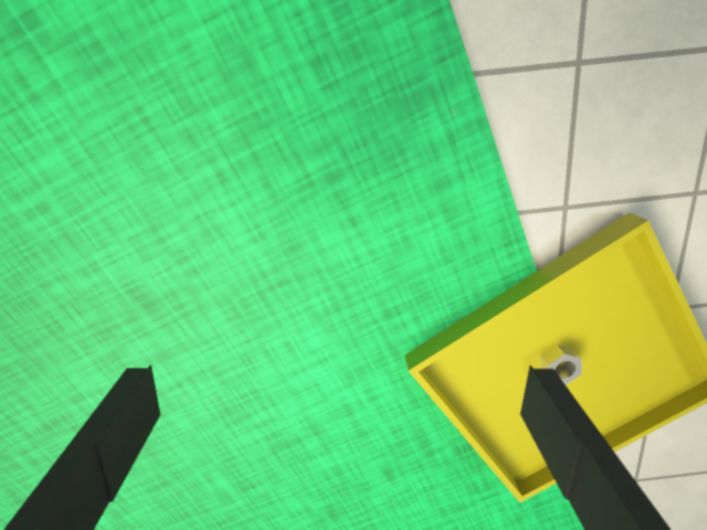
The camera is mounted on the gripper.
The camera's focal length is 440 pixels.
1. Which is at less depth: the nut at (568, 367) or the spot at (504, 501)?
nut at (568, 367)
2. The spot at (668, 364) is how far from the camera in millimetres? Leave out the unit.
181
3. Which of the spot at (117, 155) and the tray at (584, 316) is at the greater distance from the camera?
tray at (584, 316)
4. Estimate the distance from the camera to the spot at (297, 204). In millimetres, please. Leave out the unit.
150
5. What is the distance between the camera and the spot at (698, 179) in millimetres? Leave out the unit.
156
